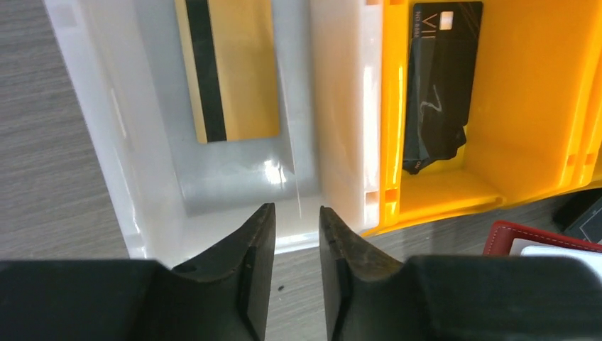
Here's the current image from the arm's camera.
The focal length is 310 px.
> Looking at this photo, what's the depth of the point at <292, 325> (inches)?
10.9 in
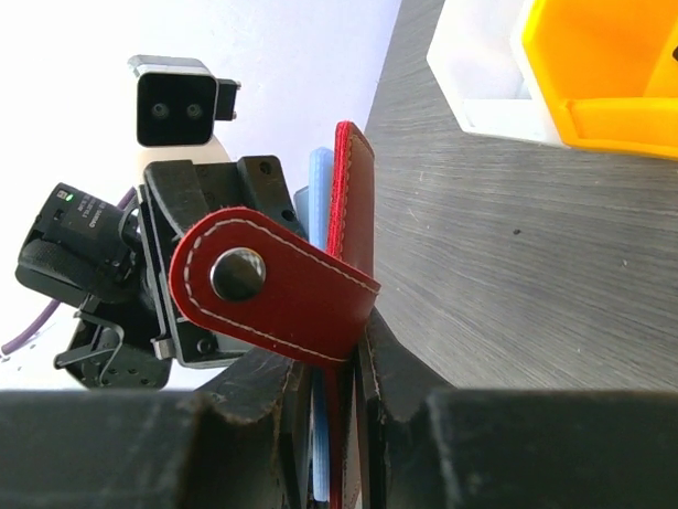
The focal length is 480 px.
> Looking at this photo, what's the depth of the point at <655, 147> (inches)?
8.0 in
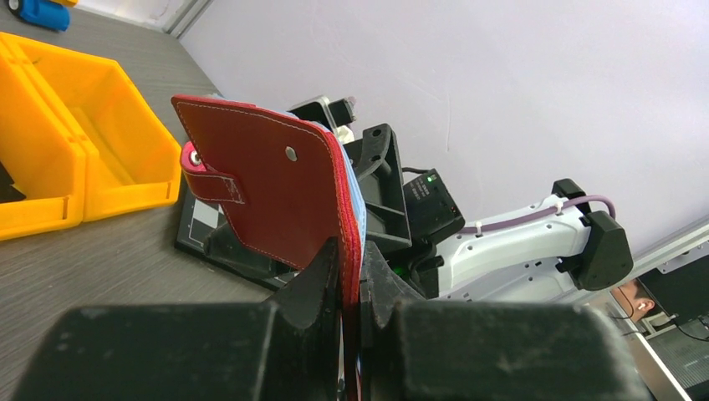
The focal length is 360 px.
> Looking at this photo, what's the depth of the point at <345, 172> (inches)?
4.8 in
